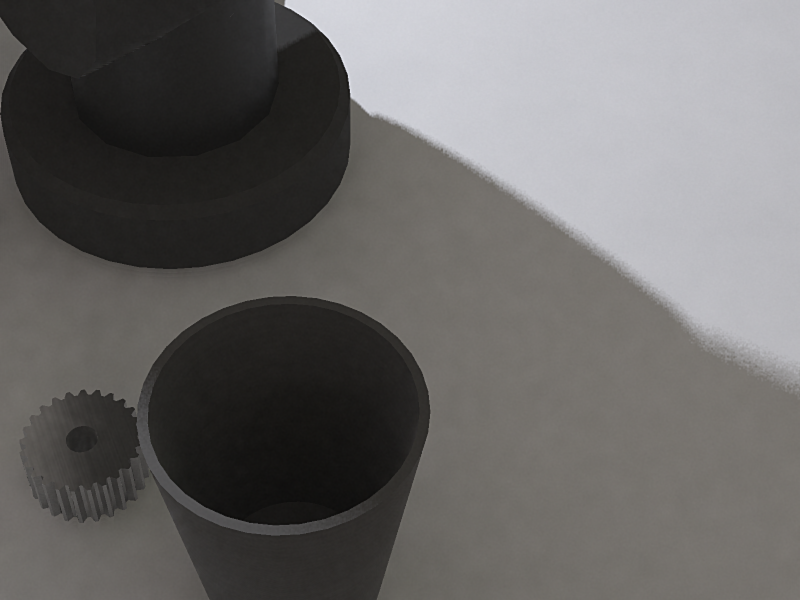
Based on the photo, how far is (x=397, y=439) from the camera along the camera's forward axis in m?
0.426

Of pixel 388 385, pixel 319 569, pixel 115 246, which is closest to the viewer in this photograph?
pixel 319 569

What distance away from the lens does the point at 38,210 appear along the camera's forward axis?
55.3cm

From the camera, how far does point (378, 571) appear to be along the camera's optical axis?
42.9 cm

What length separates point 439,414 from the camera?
0.511 metres

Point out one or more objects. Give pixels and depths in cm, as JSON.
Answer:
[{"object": "gear", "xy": [84, 456], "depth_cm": 47.2}]

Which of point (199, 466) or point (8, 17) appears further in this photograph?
point (8, 17)

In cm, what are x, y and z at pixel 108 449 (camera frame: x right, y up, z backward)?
(-9.6, -4.9, -47.4)

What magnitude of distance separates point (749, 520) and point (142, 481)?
20.6 centimetres

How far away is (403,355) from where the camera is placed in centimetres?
41.0

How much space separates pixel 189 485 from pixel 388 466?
0.199ft

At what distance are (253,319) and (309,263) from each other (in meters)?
0.134

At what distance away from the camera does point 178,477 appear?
0.424 metres

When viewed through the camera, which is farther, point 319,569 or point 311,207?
point 311,207

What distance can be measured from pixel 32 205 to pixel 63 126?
3.3 centimetres

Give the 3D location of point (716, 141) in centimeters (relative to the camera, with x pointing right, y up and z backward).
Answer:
(13.3, 6.7, -60.5)

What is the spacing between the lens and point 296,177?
21.27 inches

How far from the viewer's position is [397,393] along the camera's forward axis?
1.373 feet
